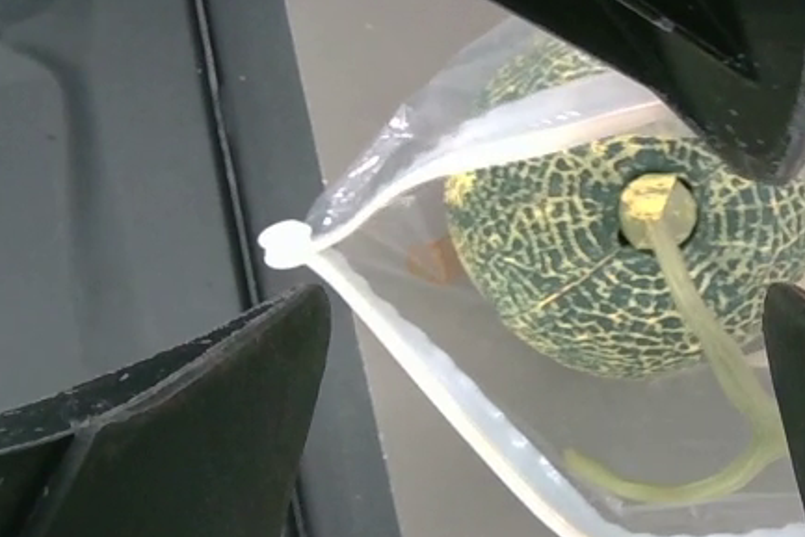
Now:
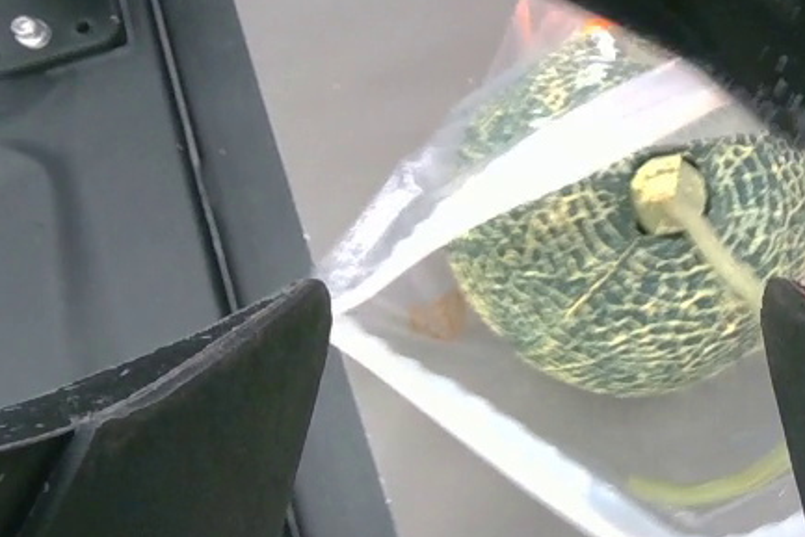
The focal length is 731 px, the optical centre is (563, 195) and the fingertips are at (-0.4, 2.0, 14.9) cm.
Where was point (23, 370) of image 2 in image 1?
[24, 301]
